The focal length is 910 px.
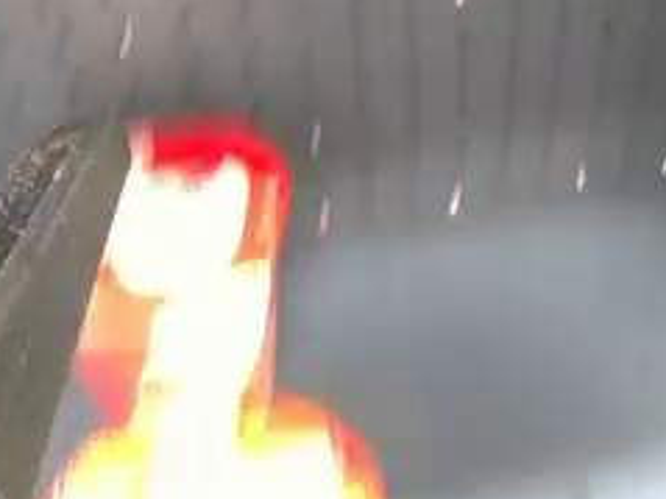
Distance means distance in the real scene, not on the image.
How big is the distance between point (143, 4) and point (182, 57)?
1.08 inches

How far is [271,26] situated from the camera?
1.188 ft

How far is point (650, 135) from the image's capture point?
17.40 inches

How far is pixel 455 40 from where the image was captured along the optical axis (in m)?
0.381

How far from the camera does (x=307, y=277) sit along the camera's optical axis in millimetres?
452

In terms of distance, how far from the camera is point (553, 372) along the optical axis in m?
0.403

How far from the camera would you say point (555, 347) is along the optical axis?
16.28 inches

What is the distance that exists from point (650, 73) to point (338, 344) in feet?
0.633

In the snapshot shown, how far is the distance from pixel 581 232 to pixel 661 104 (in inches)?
3.04

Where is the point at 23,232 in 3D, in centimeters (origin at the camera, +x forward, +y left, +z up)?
(10.0, 3.2, 0.2)

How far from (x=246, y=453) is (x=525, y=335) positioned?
175mm

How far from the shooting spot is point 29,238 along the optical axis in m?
0.099

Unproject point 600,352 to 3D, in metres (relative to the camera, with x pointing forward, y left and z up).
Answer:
(0.409, -0.123, -0.046)

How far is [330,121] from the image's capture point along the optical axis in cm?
40.2

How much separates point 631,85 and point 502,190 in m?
0.081

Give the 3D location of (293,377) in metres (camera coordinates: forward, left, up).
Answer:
(0.413, 0.016, -0.056)

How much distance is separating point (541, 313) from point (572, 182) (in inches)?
2.91

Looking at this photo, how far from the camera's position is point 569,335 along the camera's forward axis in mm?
417
